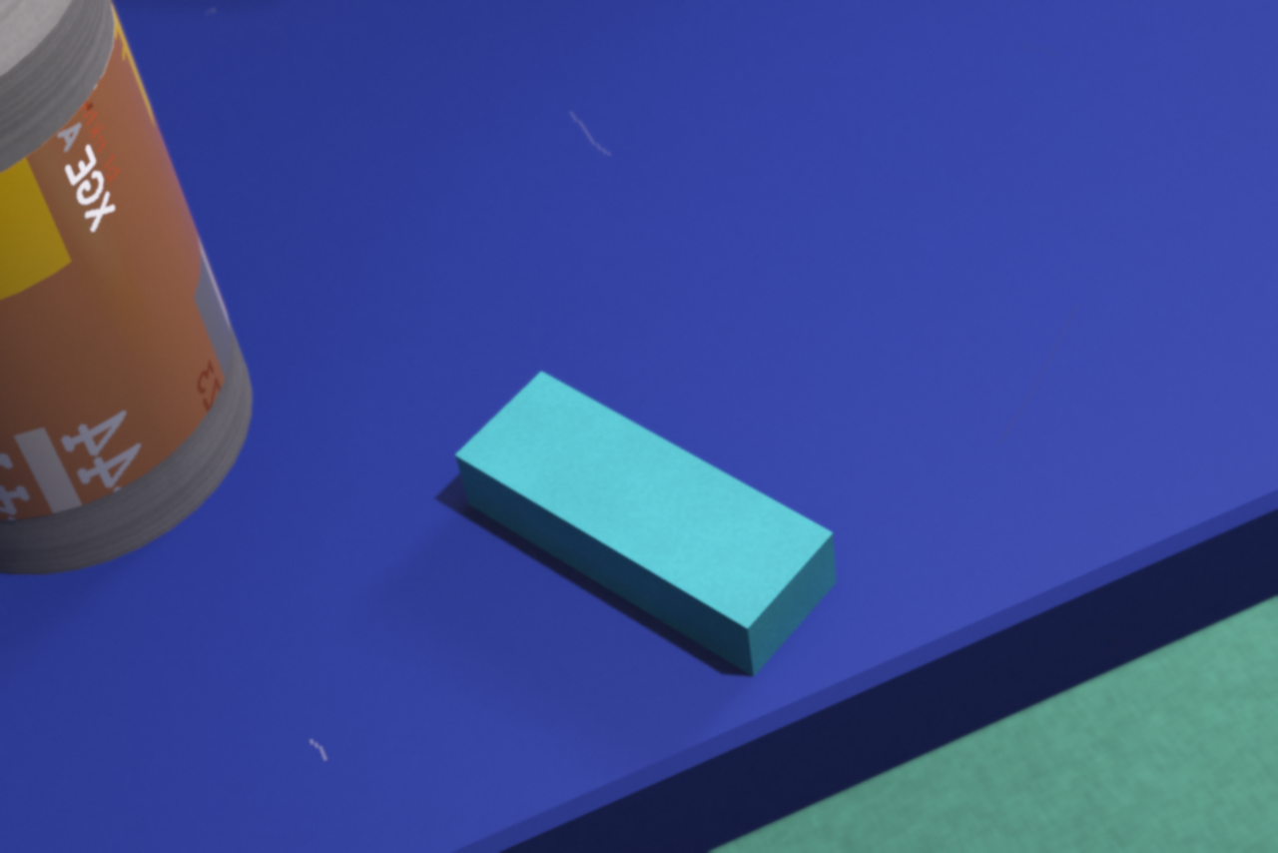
**Question:** Where along the depth axis is the block near column 649, row 521, counting from the camera?
A) 11.9 cm
B) 57.1 cm
C) 33.9 cm
D) 20.1 cm
**Answer:** C)

**Question:** camera to pixel column 1277, row 740 distance pls
A) 71.3 cm
B) 127.3 cm
C) 22.4 cm
D) 40.0 cm
**Answer:** B)

**Question:** What's the depth of pixel column 846, row 743 in this frame?
A) 34.1 cm
B) 20.5 cm
C) 12.3 cm
D) 56.8 cm
**Answer:** A)

**Question:** Tell me the distance from the viewpoint to pixel column 603, row 505.
A) 9.8 cm
B) 34.2 cm
C) 18.3 cm
**Answer:** B)

**Question:** what depth is pixel column 482, row 272 at
A) 75.2 cm
B) 39.6 cm
**Answer:** B)

**Question:** camera to pixel column 199, row 433 distance pls
A) 36.0 cm
B) 19.1 cm
**Answer:** A)

**Question:** distance camera pixel column 106, row 37
A) 31.5 cm
B) 12.2 cm
C) 19.6 cm
**Answer:** A)

**Question:** If I'm looking through this camera, how far away is pixel column 168, row 199?
A) 19.0 cm
B) 33.9 cm
**Answer:** B)

